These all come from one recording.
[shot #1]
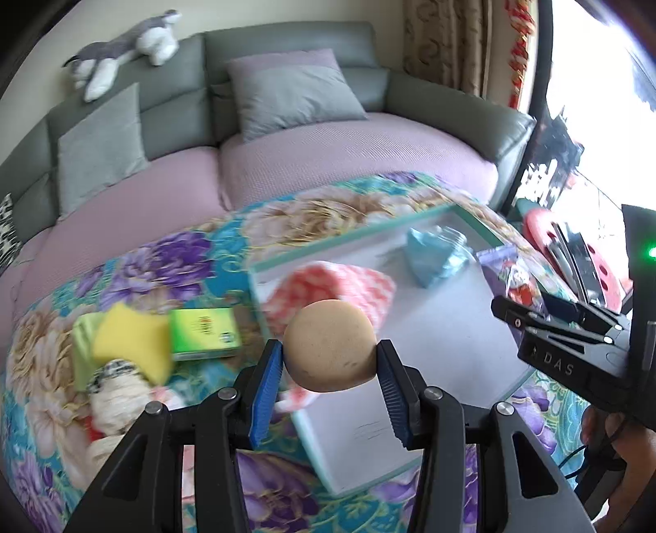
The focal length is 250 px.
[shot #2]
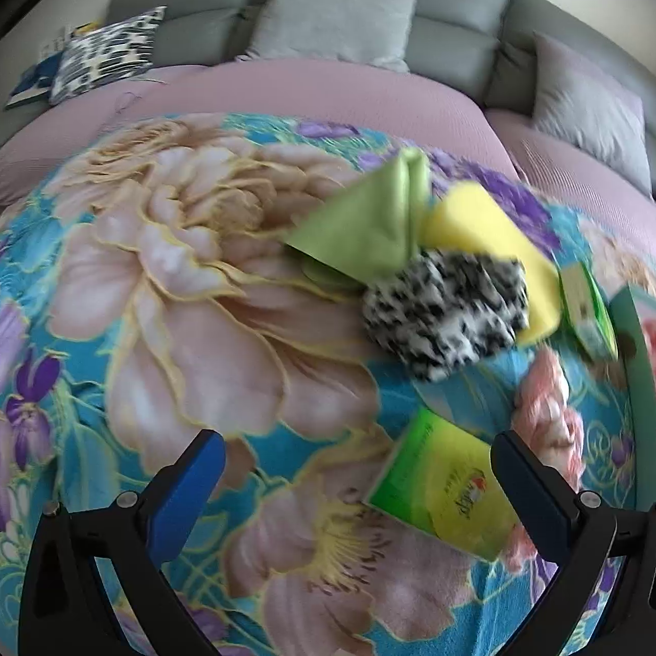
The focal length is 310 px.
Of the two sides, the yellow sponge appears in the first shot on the left.
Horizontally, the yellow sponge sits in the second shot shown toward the right.
